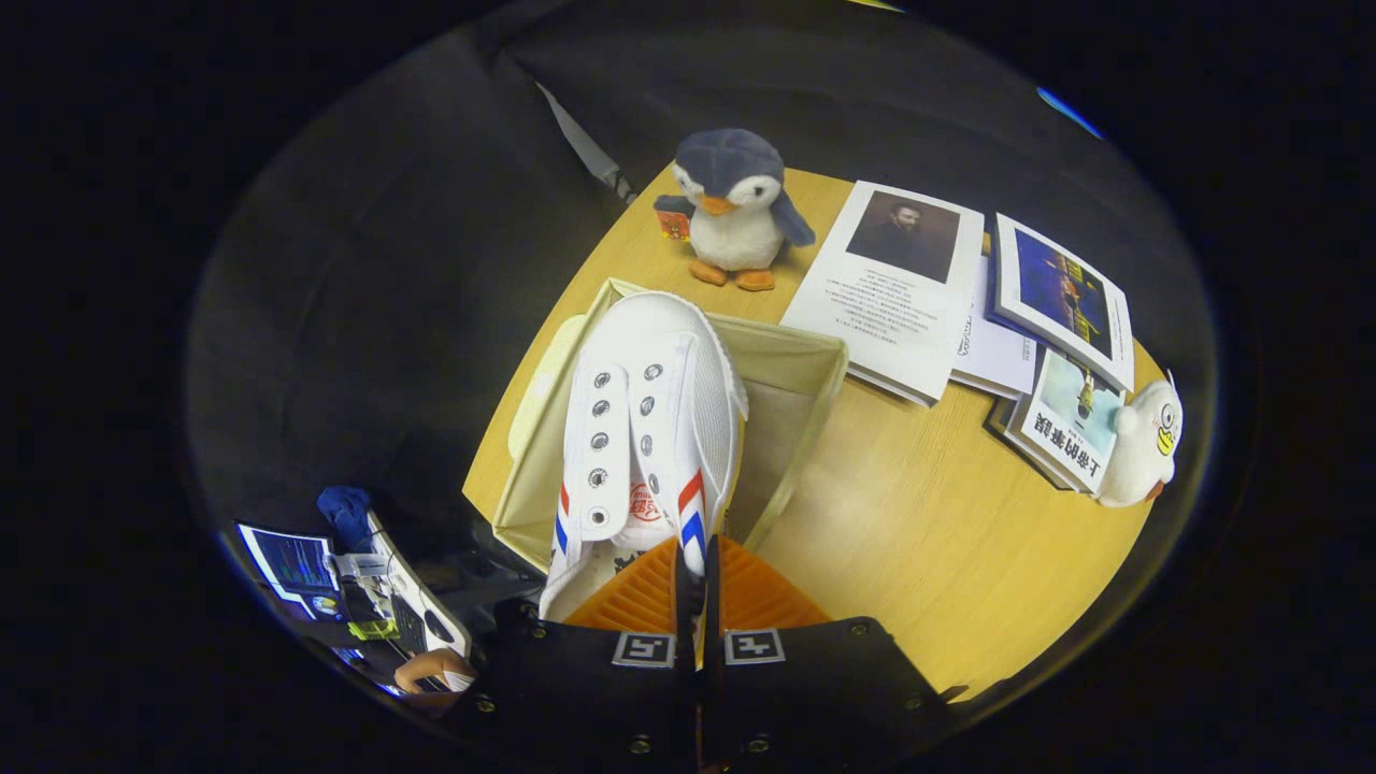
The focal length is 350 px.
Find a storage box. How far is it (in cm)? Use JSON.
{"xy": [790, 361], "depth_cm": 26.6}
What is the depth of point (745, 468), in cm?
36.7
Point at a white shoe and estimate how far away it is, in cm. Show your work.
Location: (657, 396)
Edge pixels: (564, 449), (737, 476)
Size in the image = √((737 - 564)² + (476 - 449)²) = 175 px
Real size ≈ 7.4 cm
Distance from the camera = focal length · real size / size in the image = 350 · 7.4 / 175 = 14.8 cm
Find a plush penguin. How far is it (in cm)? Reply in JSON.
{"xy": [728, 165], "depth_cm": 23.1}
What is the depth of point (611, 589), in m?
0.094
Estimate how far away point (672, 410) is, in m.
0.136
